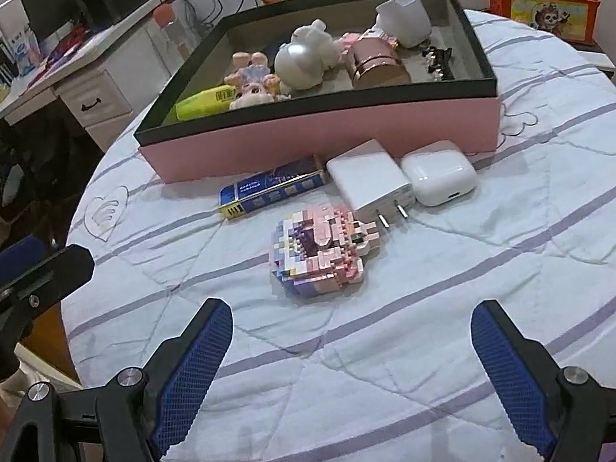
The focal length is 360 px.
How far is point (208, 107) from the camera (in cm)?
30.6
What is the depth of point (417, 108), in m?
0.217
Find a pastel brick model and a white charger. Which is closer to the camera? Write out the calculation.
Pastel brick model: pixel (319, 244), depth ≈ 19.1 cm
White charger: pixel (371, 182), depth ≈ 21.8 cm
Depths: 19.1 < 21.8
Answer: pastel brick model
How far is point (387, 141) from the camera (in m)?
0.240
